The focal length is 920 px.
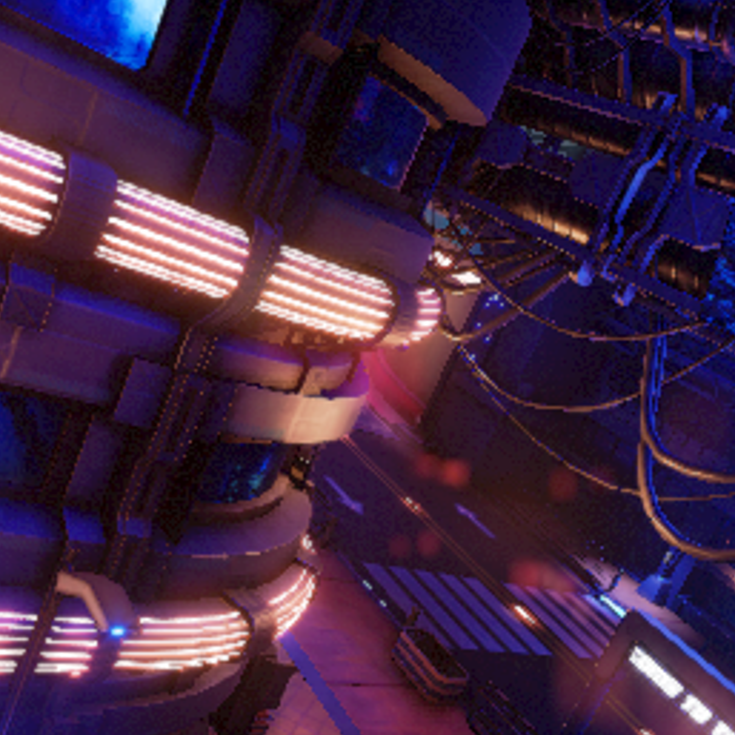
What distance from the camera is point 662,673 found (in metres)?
10.1

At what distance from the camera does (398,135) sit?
12207 millimetres

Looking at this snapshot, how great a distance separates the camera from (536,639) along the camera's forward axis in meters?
28.2

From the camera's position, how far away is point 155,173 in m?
9.82

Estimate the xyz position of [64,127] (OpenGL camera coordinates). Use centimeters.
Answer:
(-269, 209, -933)

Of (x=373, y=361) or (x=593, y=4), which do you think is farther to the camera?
(x=373, y=361)

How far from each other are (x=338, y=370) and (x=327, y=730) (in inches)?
374

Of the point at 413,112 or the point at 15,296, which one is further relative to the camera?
the point at 413,112

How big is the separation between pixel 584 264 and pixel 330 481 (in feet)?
71.1

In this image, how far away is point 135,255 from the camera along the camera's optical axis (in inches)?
362

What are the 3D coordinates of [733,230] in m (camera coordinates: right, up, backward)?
(4.78, 1.72, -11.76)

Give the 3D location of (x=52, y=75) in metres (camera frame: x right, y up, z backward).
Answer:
(-2.71, 2.48, -9.15)

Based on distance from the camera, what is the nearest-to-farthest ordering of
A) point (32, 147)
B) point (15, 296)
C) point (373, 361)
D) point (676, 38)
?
point (32, 147), point (15, 296), point (676, 38), point (373, 361)

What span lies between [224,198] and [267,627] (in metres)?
5.59

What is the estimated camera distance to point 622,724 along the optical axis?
80.7ft

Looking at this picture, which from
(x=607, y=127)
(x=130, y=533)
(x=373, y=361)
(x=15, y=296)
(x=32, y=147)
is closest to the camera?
(x=32, y=147)

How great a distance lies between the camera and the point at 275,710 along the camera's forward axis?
18.5m

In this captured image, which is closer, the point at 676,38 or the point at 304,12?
the point at 304,12

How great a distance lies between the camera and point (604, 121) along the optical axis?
15.5 metres

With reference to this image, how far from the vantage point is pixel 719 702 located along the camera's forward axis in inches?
367

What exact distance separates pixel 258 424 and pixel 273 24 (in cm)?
434

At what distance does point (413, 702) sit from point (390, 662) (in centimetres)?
166

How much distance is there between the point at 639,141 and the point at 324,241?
5.99 meters
